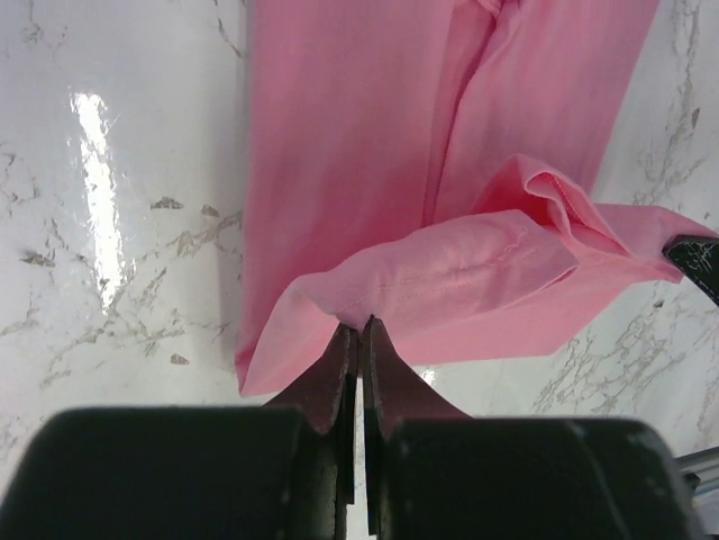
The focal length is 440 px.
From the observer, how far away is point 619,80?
277mm

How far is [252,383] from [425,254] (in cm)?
13.8

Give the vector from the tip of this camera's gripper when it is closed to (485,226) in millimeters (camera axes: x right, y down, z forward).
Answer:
(50, -37, 27)

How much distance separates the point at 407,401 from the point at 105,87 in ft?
0.624

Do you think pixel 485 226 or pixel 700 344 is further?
pixel 700 344

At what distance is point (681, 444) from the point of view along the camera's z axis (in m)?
0.531

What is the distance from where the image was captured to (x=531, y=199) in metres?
0.208

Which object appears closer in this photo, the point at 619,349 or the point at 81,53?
the point at 81,53

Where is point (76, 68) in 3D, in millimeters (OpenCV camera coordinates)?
(-120, -84, 180)

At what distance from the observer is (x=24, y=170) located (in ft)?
0.619

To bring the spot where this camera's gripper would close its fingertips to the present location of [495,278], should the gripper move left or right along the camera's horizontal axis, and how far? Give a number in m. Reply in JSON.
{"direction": "right", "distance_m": 0.054}

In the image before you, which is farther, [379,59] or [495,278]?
[379,59]

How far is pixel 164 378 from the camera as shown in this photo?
253 millimetres

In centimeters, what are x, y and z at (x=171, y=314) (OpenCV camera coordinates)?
(-10.6, 2.3, 23.8)

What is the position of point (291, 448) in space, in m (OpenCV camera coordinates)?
(-0.006, 0.014, 0.034)

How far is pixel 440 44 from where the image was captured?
22.8 centimetres

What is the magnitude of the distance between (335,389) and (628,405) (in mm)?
470

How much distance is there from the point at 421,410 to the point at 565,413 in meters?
0.396

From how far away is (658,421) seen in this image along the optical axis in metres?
0.485

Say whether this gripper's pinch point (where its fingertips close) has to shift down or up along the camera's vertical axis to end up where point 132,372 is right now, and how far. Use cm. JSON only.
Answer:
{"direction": "down", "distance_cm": 3.8}

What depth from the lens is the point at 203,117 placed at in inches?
8.05

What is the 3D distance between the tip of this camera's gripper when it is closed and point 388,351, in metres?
0.042

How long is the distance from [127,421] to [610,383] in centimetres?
47.0

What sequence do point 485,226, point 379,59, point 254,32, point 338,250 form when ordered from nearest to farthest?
point 485,226 → point 254,32 → point 379,59 → point 338,250

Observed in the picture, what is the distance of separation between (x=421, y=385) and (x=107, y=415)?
64mm

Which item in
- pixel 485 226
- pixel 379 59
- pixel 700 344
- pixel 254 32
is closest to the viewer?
pixel 485 226

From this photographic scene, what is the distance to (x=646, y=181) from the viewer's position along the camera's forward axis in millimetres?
323
